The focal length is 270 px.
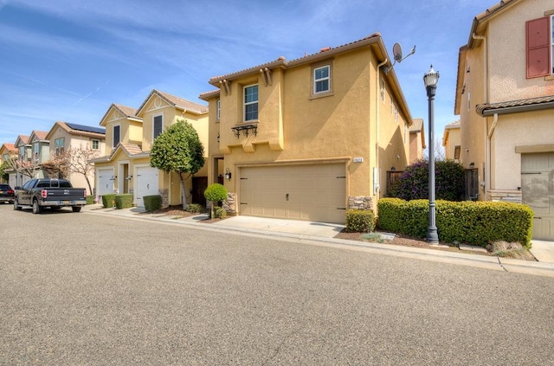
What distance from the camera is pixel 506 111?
8.02m

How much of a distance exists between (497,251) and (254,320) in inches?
265

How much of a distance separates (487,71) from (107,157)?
75.6ft

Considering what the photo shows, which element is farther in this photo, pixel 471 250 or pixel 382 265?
pixel 471 250

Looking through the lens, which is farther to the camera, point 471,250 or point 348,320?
point 471,250

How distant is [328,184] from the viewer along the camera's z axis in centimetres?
1118

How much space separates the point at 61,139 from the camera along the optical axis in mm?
28406

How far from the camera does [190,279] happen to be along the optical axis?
16.3 feet

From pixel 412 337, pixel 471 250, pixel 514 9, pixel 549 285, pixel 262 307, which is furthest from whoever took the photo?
pixel 514 9

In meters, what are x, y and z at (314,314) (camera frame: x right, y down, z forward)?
(0.51, 1.77, 3.67)

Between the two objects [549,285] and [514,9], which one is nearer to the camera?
[549,285]

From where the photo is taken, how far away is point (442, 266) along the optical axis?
235 inches

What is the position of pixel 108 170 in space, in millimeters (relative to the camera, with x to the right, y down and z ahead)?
(-13057, -940, 21156)

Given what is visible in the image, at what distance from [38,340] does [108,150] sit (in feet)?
74.0

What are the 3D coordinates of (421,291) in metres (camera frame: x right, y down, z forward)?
(2.39, 1.79, 4.52)

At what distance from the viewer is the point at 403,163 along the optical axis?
1841cm

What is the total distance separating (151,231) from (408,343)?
9159mm

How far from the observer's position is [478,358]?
277 centimetres

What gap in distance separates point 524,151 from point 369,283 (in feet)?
22.9

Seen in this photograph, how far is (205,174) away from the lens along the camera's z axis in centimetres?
1745

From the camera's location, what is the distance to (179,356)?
2.75 m

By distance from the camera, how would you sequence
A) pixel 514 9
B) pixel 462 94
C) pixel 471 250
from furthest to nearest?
pixel 462 94 > pixel 514 9 > pixel 471 250

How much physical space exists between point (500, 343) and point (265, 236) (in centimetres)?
696
